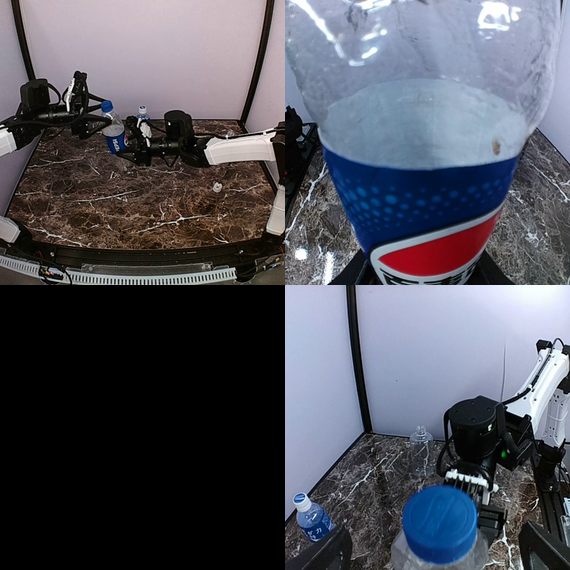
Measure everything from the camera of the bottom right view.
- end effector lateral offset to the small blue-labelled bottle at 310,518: Left by 226 millimeters
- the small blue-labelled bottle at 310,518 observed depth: 306 millimeters
